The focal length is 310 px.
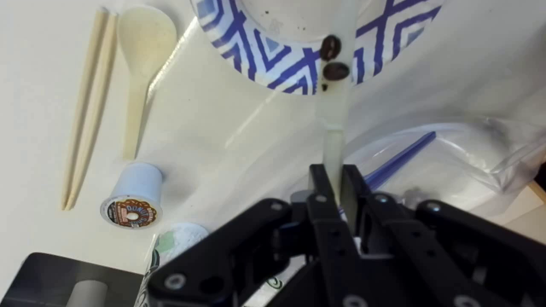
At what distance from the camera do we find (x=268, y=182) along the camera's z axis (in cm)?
33.3

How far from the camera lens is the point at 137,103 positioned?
24.5cm

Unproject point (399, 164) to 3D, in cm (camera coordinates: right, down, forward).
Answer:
(11.6, 0.9, 29.4)

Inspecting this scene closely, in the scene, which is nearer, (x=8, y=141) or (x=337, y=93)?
(x=337, y=93)

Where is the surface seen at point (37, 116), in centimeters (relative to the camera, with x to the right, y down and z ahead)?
(-19.1, -3.1, 25.1)

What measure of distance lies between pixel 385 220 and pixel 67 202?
1.079 ft

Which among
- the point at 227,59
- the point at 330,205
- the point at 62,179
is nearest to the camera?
the point at 330,205

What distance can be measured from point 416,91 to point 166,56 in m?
0.208

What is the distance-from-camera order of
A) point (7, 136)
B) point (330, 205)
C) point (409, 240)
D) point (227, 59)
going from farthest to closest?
point (7, 136), point (227, 59), point (330, 205), point (409, 240)

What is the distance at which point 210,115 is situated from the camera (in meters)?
0.267

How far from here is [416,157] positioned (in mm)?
298

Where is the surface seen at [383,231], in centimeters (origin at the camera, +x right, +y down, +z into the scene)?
(3.7, 2.6, 10.6)

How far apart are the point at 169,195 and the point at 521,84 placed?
354 millimetres

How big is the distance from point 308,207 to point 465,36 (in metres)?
0.214

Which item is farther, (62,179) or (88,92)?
(62,179)

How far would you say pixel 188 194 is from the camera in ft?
1.091

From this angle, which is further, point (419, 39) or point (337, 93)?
point (419, 39)

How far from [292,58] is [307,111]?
0.065 metres

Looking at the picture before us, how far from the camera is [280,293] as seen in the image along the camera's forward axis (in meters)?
0.083

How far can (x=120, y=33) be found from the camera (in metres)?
0.205

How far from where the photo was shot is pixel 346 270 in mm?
80

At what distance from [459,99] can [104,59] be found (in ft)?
0.979

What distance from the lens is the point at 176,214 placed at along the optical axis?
353mm
